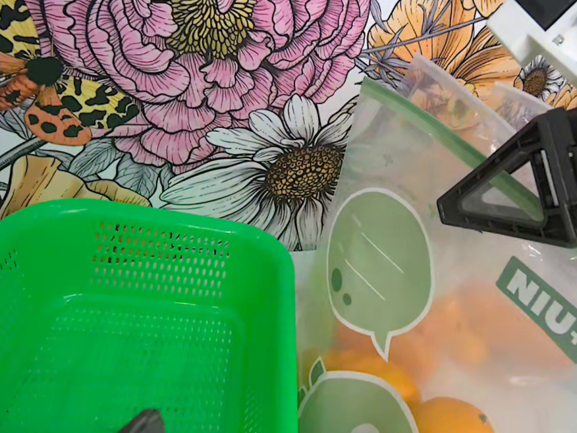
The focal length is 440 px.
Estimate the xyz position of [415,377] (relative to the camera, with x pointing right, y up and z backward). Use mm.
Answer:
(96, -112, -326)

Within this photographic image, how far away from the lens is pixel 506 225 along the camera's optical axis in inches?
9.24

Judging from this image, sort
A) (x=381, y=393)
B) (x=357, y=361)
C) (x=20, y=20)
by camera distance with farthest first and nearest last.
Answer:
(x=20, y=20)
(x=357, y=361)
(x=381, y=393)

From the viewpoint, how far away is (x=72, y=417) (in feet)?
1.41

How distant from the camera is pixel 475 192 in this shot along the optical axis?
0.24m

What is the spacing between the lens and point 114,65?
0.46m

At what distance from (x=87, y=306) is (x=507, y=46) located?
0.47m

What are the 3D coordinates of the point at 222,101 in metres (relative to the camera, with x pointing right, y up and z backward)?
(-0.067, 0.120, -0.511)

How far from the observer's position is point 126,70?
46.5 cm

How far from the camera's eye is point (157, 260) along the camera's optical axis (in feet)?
1.72

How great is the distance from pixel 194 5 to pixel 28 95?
0.536 feet

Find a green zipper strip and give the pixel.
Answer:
(427, 120)

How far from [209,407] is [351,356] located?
6.40 inches

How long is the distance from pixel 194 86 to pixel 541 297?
0.39 m

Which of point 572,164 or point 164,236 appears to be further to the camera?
point 164,236

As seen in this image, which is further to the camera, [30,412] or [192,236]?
[192,236]

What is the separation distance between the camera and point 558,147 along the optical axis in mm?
199

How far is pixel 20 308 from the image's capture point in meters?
0.47
